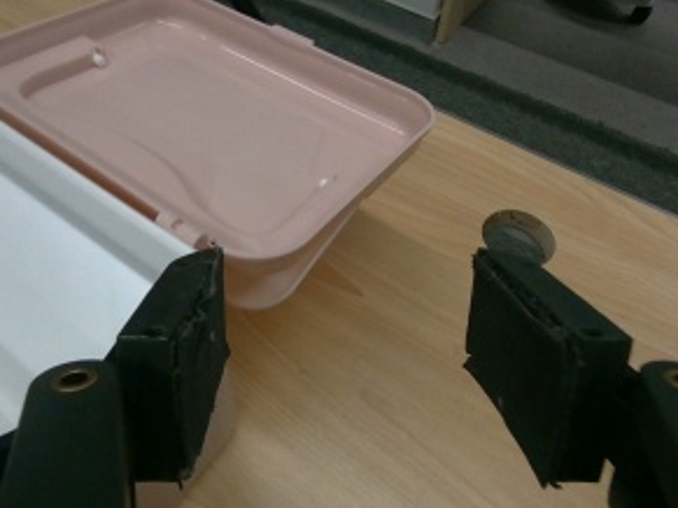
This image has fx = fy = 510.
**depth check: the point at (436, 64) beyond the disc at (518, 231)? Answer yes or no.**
Yes

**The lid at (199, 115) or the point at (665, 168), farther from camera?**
The point at (665, 168)

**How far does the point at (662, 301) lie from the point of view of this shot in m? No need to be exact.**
0.33 meters

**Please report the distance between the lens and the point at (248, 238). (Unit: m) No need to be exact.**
0.21 meters

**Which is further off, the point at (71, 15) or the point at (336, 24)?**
The point at (336, 24)

